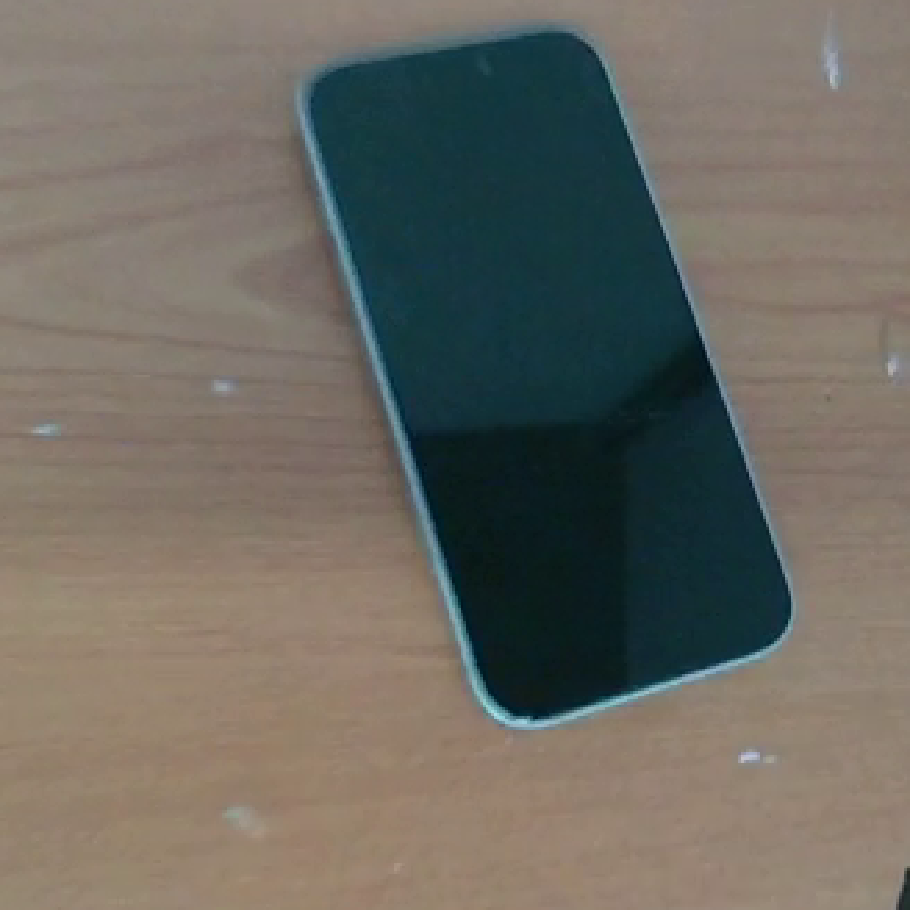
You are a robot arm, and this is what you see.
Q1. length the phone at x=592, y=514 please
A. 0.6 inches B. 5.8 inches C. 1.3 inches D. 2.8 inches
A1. B

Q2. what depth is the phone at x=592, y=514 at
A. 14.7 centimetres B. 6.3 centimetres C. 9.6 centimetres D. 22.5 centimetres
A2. D

